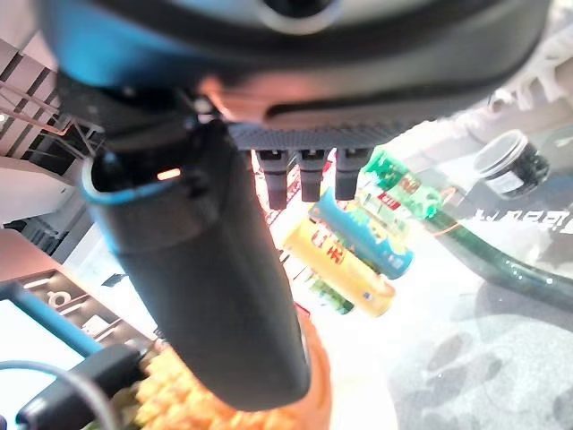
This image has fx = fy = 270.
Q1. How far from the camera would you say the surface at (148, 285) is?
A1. 7.0 cm.

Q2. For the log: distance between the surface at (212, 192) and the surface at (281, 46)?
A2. 3.2 cm.

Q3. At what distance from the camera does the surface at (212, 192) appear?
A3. 6.1 cm.

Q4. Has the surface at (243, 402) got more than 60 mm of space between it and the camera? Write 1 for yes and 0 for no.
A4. 1

